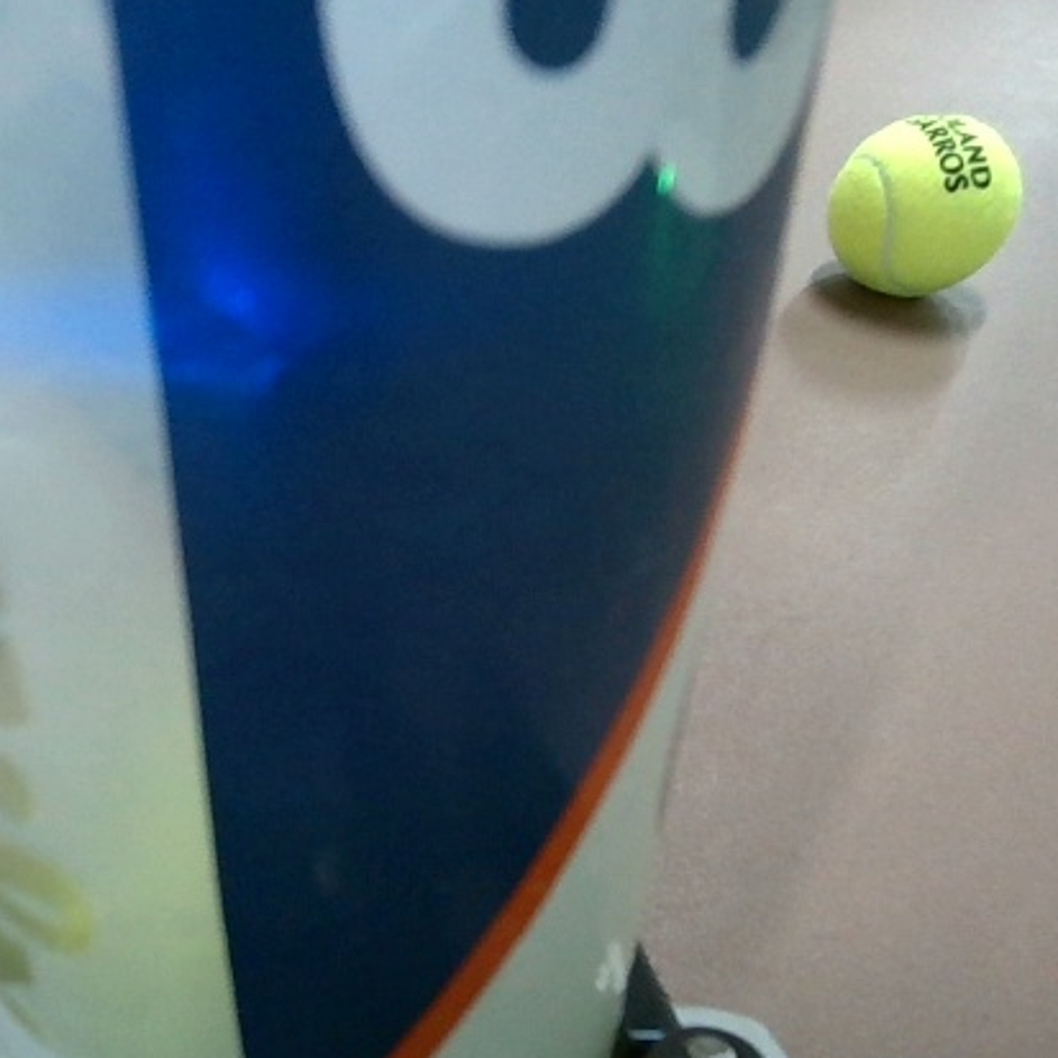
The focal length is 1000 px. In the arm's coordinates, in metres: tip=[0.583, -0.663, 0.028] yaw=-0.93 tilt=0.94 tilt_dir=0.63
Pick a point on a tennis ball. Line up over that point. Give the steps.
Tennis ball: pixel (928, 195)
Where the gripper would land: (330, 1054)
Error right in the image ≈ 0.211 m
Error up in the image ≈ 0.285 m
Image right, in the arm's axes = (cos(yaw), sin(yaw)) = (cos(-0.93), sin(-0.93)) = (0.598, -0.802)
Image up, in the arm's axes = (-sin(yaw), cos(yaw)) = (0.802, 0.598)
Move = error right × image right + error up × image up = 0.211 × (0.598, -0.802) + 0.285 × (0.802, 0.598) = (0.355, 0.001) m
Goal = tip + move = (0.583, -0.663) + (0.355, 0.001) = (0.938, -0.662) m
Distance to move = √(0.355² + 0.001²) = 0.355 m
Already lined up (within 0.02 m)? 0.355 ≥ 0.02, so no
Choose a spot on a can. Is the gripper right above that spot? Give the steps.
Can: pixel (244, 357)
Where the gripper would land: (330, 1054)
Error right in the image ≈ 0.001 m
Error up in the image ≈ -0.036 m (measured parallel to the ground, though from here the point appears above the landing spot)
Image right, in the arm's axes = (cos(yaw), sin(yaw)) = (cos(-0.93), sin(-0.93)) = (0.598, -0.802)
Image up, in the arm's axes = (-sin(yaw), cos(yaw)) = (0.802, 0.598)
Move = error right × image right + error up × image up = 0.001 × (0.598, -0.802) + (-0.036) × (0.802, 0.598) = (-0.028, -0.022) m
Goal = tip + move = (0.583, -0.663) + (-0.028, -0.022) = (0.555, -0.685) m
Distance to move = √((-0.028)² + (-0.022)²) = 0.036 m
Lined up (within 0.02 m)? 0.036 ≥ 0.02, so no
